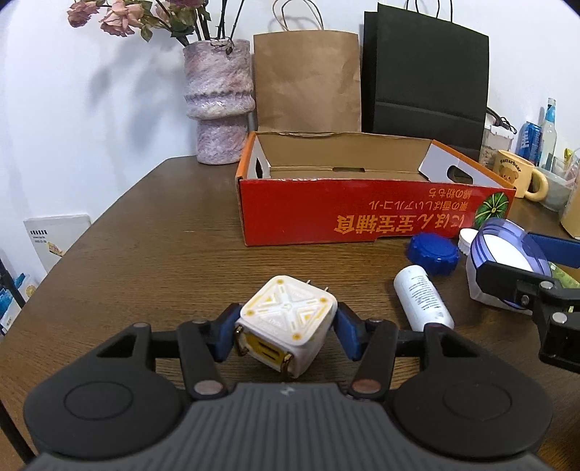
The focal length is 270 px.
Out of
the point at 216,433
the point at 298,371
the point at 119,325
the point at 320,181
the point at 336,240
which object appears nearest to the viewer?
the point at 216,433

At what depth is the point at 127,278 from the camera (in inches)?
8.89

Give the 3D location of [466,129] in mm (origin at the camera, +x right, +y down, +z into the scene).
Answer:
(366, -232, 433)

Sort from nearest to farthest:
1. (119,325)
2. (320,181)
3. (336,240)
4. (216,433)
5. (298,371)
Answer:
(216,433)
(298,371)
(119,325)
(320,181)
(336,240)

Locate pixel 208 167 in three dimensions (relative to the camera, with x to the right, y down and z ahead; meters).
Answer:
(-0.153, -0.142, 0.489)

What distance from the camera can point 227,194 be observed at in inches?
14.94

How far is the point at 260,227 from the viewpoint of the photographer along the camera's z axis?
0.838ft

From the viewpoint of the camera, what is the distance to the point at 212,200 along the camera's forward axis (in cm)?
36.4

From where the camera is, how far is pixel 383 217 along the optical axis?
25.6 cm

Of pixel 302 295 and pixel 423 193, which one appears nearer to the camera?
pixel 302 295

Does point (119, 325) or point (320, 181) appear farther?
point (320, 181)

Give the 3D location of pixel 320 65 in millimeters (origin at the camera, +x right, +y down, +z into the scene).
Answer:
(61, -336, 432)

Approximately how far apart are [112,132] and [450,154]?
0.766 metres

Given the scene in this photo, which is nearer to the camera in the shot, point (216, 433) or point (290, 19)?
point (216, 433)

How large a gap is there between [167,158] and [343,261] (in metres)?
0.547

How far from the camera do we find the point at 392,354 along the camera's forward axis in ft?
0.248

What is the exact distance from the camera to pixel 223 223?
1.024ft

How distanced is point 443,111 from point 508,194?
0.875 feet

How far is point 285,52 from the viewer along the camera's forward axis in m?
0.430

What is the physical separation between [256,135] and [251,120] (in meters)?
0.148

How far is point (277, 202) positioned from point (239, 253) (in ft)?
0.207

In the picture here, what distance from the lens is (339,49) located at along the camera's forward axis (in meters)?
0.415

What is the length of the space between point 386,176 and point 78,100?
0.790 meters
